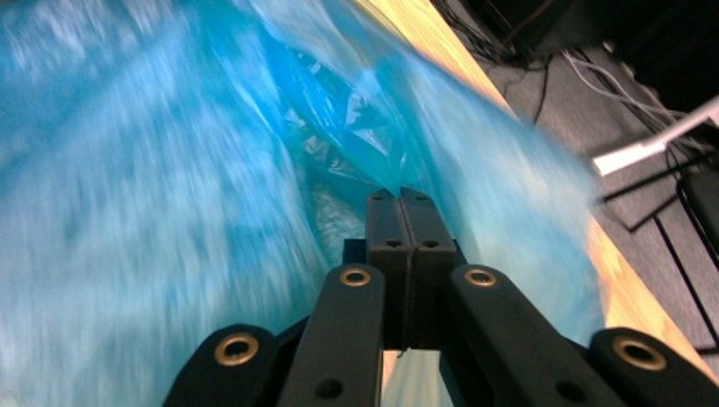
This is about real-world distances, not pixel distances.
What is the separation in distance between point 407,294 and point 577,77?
2004 mm

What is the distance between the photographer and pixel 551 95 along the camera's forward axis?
158.3 centimetres

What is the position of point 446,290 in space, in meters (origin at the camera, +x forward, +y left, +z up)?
(0.074, -0.018, -0.018)

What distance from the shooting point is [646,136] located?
163.6 centimetres

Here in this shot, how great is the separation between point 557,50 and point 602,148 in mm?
473

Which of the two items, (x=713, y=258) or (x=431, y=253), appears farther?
(x=713, y=258)

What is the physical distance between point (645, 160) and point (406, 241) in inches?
74.69

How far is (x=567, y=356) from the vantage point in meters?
0.052

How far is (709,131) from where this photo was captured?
5.116 ft

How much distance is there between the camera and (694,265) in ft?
4.301

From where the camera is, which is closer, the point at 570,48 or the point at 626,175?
the point at 626,175

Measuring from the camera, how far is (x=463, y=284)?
0.071 m

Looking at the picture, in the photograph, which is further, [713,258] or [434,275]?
[713,258]

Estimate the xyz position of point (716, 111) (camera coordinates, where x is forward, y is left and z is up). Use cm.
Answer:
(132.1, -128.7, 33.1)

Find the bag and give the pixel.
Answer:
[153, 212]

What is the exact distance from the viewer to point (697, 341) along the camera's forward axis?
3.868 feet

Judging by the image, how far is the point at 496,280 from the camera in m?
0.072

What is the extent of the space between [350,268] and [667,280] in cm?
162.6
